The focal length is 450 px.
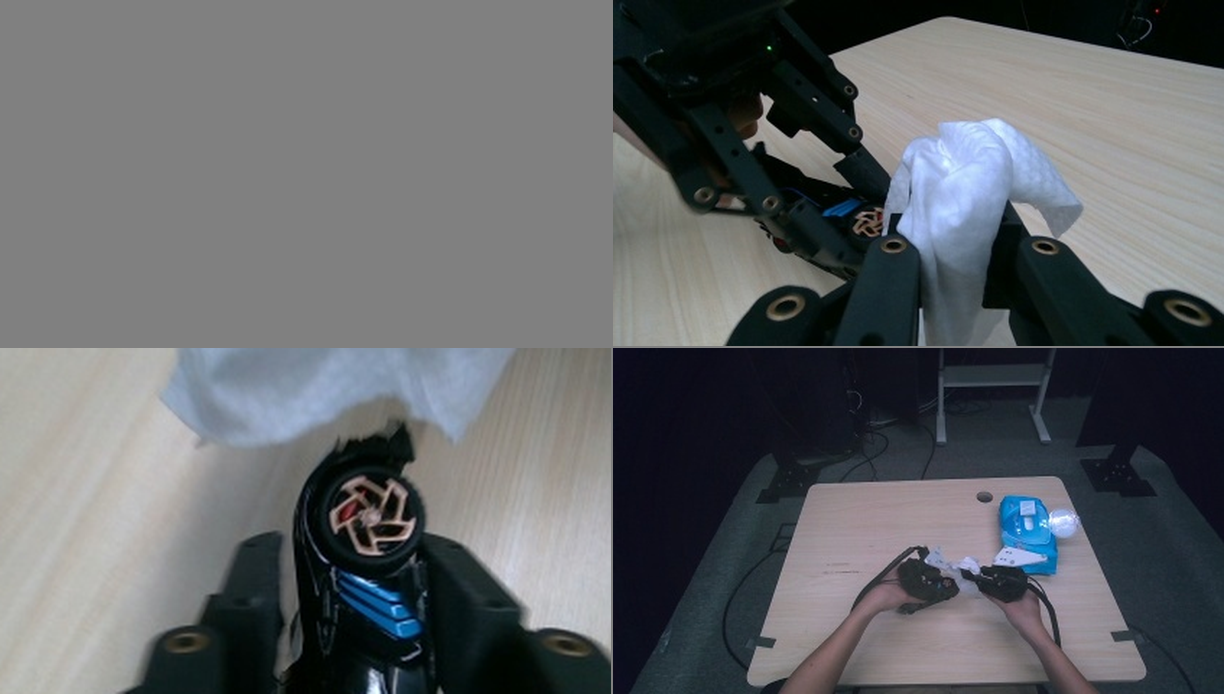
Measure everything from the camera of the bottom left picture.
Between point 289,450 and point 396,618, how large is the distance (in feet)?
0.346

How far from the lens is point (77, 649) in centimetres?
14.8

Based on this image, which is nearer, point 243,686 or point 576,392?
point 243,686

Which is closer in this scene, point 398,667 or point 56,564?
point 398,667

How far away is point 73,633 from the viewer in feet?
0.491

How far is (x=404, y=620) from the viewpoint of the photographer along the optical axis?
7.7cm

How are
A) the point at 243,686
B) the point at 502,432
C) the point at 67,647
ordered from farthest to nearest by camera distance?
the point at 502,432
the point at 67,647
the point at 243,686

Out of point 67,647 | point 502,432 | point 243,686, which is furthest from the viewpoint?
point 502,432

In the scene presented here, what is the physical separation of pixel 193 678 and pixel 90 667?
4.14 inches

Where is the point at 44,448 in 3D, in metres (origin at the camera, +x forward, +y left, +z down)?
(0.175, 0.101, -0.028)

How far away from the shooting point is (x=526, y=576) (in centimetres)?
14.9

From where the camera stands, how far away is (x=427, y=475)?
0.164 m

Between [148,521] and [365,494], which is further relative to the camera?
[148,521]

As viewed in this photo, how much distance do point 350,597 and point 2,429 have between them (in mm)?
171

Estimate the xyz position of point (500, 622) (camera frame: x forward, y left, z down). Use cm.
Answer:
(6.9, -3.0, 1.6)

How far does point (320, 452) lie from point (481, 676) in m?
0.113

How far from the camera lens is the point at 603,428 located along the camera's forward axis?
0.548 feet

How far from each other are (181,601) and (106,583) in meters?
0.028

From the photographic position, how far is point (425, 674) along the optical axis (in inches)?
2.97

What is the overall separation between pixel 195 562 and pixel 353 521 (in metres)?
0.090

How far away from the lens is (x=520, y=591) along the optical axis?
147mm

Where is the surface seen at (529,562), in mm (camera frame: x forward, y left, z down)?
(150, -76, 14)

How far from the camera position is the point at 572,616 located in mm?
143
